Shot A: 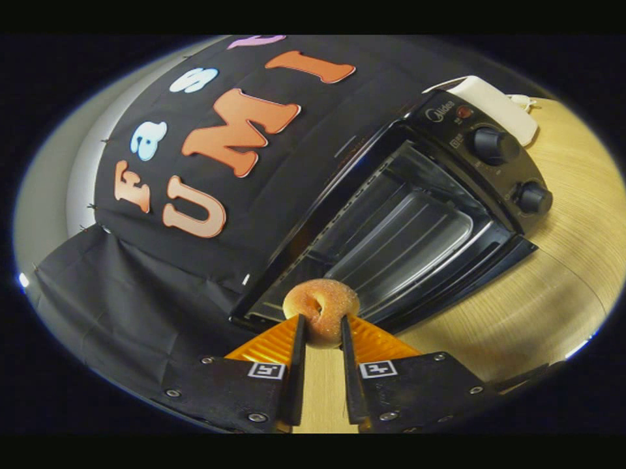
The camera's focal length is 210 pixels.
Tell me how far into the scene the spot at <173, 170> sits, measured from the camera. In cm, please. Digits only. 60
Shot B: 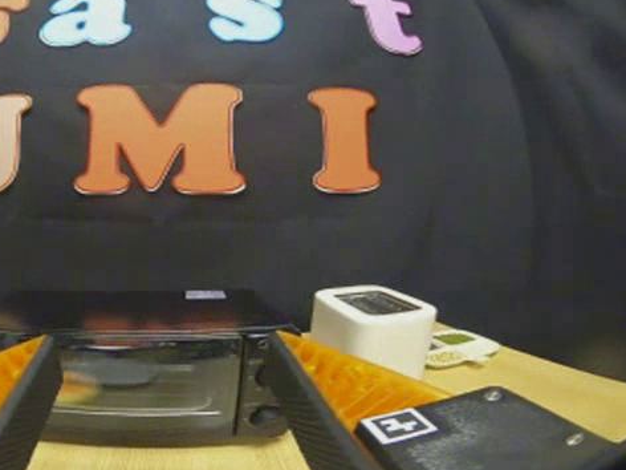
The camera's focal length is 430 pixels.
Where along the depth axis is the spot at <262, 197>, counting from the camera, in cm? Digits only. 85
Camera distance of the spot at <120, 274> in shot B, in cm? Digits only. 79
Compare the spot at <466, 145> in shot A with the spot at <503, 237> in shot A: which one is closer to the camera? spot at <466, 145> in shot A
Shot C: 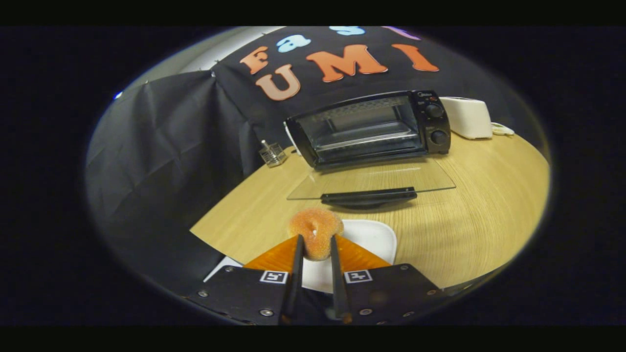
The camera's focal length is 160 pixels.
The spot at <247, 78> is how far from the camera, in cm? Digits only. 75
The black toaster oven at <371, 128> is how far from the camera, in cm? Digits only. 44
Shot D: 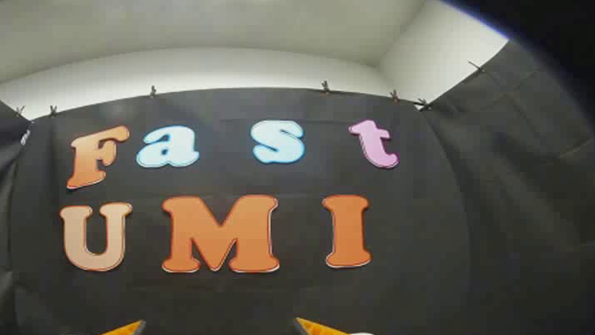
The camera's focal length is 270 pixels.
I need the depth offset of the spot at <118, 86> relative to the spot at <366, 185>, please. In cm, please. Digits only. 66
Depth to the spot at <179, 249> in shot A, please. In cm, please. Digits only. 81
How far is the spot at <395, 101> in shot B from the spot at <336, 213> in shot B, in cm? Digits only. 32
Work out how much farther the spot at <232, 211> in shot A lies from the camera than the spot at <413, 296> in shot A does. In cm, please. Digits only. 47
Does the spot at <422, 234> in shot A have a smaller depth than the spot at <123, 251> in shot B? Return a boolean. True
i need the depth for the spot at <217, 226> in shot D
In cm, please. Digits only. 73
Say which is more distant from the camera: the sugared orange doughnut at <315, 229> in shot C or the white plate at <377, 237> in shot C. white plate
